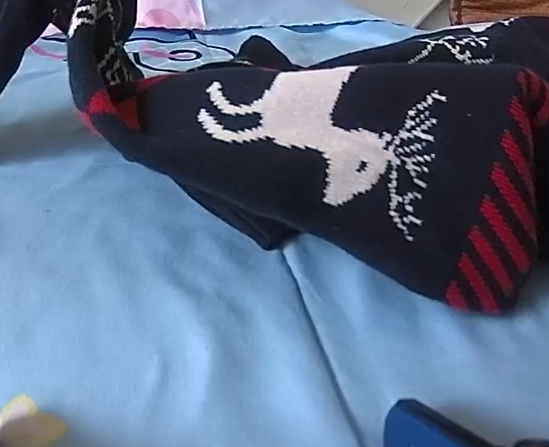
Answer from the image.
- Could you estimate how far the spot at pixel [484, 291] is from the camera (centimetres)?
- Approx. 17.5 centimetres.
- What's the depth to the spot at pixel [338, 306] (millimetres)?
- Approx. 186 millimetres.
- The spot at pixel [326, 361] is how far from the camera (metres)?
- Approx. 0.167 metres.
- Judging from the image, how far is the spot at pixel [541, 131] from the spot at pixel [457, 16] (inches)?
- Approx. 14.5 inches.
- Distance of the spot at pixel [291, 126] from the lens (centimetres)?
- Approx. 16.9 centimetres.
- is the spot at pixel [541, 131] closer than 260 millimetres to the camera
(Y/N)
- Y.
